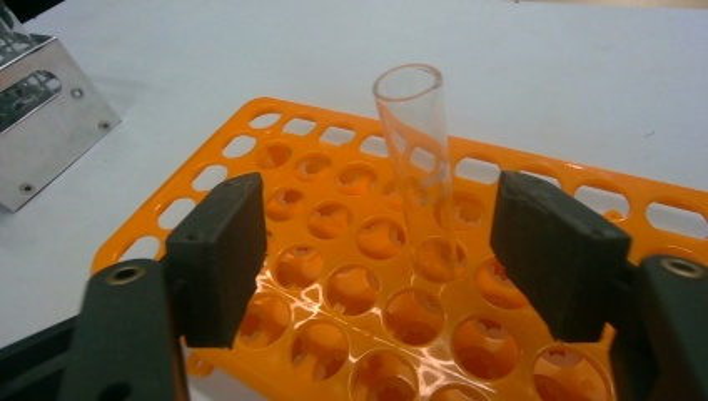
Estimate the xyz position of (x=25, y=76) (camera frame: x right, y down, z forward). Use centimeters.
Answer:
(-21.6, -8.2, 23.8)

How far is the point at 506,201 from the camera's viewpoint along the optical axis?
0.09 m

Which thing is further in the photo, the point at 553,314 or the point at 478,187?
the point at 478,187

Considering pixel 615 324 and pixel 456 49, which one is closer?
pixel 615 324

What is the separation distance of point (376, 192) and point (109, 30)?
45.4 centimetres

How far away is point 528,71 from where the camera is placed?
25.8cm

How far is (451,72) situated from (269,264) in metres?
0.21

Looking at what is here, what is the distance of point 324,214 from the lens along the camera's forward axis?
14.8 cm

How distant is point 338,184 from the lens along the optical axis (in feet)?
0.51

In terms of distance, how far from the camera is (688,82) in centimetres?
22.5

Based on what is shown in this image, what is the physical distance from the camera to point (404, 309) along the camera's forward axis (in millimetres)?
116

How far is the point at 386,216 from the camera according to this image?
0.14m

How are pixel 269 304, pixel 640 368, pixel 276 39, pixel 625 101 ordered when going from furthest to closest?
pixel 276 39
pixel 625 101
pixel 269 304
pixel 640 368

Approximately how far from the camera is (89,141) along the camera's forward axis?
0.28 metres

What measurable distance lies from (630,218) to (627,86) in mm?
157

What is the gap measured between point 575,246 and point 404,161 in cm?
4.0

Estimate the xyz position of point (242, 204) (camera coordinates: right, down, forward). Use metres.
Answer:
(-0.025, 0.001, 0.082)
